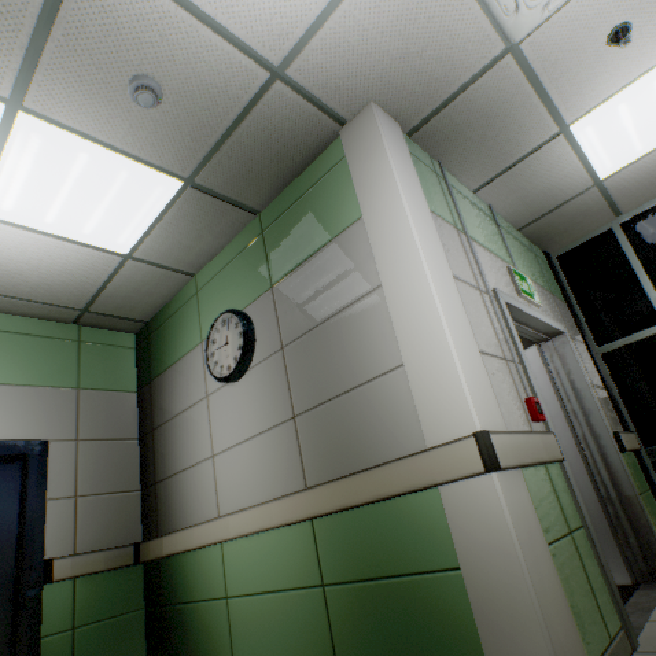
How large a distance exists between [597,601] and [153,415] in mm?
3817

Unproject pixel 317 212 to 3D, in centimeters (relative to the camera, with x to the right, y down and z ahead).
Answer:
(-6, -79, 307)

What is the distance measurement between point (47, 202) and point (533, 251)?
4.36 metres

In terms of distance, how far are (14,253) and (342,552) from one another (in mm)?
3234

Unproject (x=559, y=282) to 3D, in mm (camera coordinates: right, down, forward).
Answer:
(2596, -505, 4824)

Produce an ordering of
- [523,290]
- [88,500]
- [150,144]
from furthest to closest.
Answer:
[88,500] → [523,290] → [150,144]

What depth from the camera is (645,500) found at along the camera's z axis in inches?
143

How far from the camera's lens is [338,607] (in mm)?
2355

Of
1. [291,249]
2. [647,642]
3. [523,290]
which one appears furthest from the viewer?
[523,290]

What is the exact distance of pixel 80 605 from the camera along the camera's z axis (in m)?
3.53

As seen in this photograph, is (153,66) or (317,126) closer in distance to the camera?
(153,66)

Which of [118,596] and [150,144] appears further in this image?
[118,596]

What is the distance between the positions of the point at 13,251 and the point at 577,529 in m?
4.26

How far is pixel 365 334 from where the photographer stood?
2.56 m

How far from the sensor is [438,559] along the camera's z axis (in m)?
1.99

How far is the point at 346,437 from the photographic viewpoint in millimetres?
2527

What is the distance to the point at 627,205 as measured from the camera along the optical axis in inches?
176

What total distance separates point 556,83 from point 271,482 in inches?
130

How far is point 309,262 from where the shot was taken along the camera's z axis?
304 cm

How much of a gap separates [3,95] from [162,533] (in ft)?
10.9

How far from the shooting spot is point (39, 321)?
4.32 metres

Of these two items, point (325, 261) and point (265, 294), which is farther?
point (265, 294)

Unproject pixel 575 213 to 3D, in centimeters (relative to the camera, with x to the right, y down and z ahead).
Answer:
(254, -116, 443)
